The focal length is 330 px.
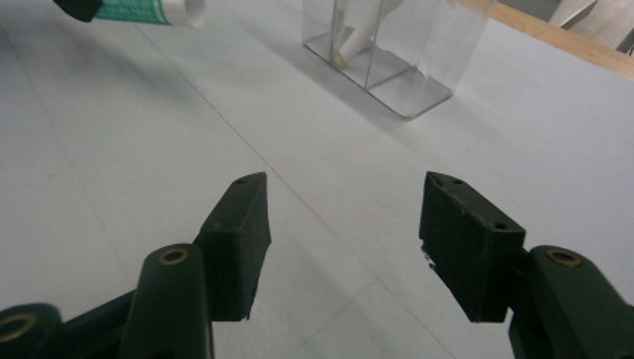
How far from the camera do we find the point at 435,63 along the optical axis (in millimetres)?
201

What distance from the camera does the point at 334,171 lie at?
19.8 centimetres

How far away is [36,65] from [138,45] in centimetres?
7.4

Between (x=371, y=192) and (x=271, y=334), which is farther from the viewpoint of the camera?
(x=371, y=192)

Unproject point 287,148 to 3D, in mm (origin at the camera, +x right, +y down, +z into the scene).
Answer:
(-18, -20, 208)

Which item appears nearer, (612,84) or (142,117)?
(142,117)

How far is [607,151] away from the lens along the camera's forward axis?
221mm

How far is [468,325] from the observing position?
0.146 m

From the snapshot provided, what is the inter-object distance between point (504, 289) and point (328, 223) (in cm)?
10.9

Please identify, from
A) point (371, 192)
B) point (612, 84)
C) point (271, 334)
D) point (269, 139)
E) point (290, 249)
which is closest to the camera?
point (271, 334)

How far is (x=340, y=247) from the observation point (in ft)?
0.547

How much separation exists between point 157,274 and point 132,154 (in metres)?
0.164

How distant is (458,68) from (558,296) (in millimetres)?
200

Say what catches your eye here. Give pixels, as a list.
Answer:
- clear plastic holder (389, 51)

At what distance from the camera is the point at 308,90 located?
9.66 inches

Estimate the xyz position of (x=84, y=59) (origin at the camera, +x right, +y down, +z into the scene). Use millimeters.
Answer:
(-185, -97, 257)

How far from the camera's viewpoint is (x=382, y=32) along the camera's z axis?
20.3 cm

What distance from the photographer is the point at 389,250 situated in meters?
0.167
